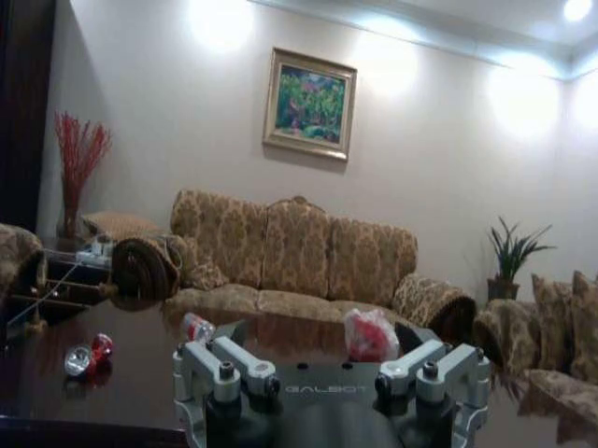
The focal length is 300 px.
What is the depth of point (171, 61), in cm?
267.3
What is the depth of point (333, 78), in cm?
281.7
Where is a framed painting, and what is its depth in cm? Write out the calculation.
Position in the image: (312, 91)
Opposite edges: (268, 99), (353, 108)
Size in the image = √((353 - 268)² + (108 - 99)²) = 85 px
Real size ≈ 78.3 cm
Distance = focal length × real size / size in the image = 300 × 78.3 / 85 = 276.4 cm
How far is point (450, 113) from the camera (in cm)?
298.5
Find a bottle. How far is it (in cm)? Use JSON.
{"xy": [192, 322], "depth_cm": 99.6}
